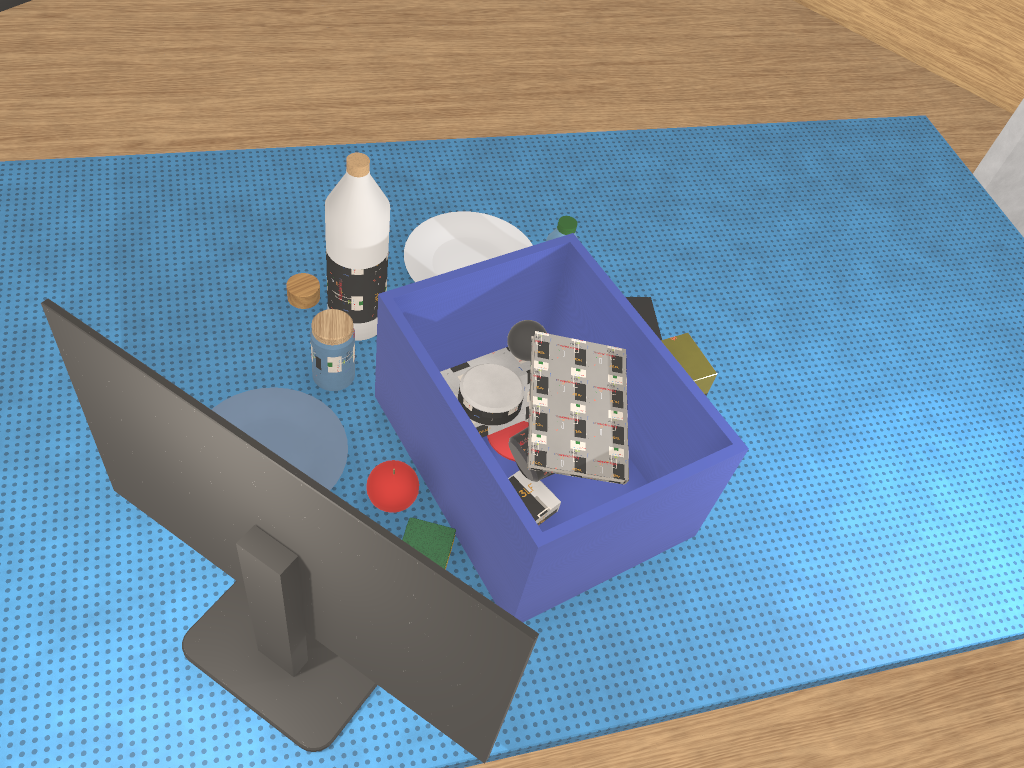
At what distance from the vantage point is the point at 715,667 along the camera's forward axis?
117.0 centimetres

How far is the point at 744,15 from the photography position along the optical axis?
399.1cm

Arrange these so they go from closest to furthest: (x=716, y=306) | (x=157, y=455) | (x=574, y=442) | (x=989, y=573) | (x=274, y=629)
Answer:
(x=157, y=455), (x=274, y=629), (x=574, y=442), (x=989, y=573), (x=716, y=306)

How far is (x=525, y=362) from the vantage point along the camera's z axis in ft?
4.205

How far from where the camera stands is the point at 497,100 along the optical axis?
3377 millimetres

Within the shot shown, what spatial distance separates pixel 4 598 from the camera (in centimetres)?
109.9

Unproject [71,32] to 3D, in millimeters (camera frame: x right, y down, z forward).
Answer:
(-1562, -1247, 3275)

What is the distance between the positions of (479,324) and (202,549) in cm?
49.4

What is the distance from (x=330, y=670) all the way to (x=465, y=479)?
27.4cm

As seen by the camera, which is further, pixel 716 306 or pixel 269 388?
pixel 716 306

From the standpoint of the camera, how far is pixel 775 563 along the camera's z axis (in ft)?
4.180

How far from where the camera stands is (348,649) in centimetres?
98.4

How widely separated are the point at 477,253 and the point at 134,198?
0.574m

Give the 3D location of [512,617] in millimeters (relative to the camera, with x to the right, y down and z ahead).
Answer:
(0, 182, 719)

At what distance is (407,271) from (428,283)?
32.2 centimetres

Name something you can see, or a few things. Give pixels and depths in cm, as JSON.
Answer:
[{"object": "jar", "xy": [333, 350], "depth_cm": 126.8}, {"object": "book", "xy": [578, 409], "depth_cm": 114.6}]

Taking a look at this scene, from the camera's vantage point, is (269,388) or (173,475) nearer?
(173,475)

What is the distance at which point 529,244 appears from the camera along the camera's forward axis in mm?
1566
